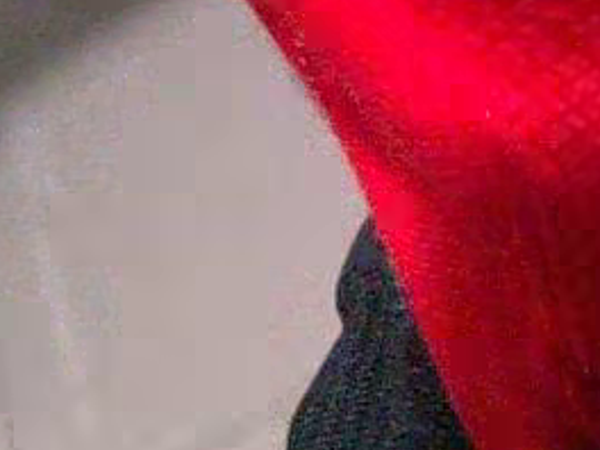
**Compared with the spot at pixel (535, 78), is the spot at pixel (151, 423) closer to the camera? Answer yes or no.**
no

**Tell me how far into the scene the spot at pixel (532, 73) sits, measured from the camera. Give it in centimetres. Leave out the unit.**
5.0

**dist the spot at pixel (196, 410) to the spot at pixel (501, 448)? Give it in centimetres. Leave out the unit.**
92.1

